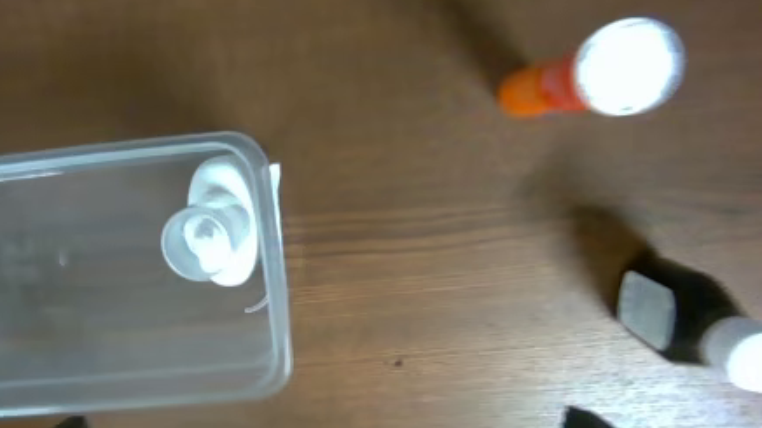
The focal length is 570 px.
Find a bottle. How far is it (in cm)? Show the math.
Location: (682, 313)
Endpoints: (682, 362), (730, 297)
Size in pixels = √((730 - 682)² + (362 - 297)²) = 81 px
Real size ≈ 4.0 cm
Distance = focal length × real size / size in pixels = 570 × 4.0 / 81 = 28.1 cm
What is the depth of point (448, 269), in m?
0.369
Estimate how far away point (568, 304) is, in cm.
36.8
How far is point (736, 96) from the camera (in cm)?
33.7
